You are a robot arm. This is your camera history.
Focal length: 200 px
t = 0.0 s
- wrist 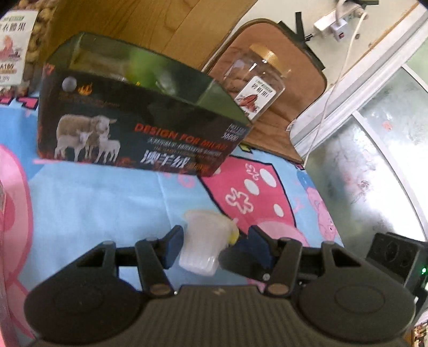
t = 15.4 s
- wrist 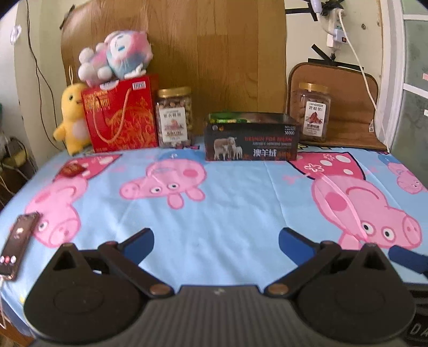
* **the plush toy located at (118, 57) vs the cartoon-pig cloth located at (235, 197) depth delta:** 0.063 meters
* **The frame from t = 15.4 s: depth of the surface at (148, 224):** 0.253 meters
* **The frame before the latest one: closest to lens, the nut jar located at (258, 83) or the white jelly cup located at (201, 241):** the white jelly cup
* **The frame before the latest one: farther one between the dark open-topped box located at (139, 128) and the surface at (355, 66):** the surface at (355, 66)
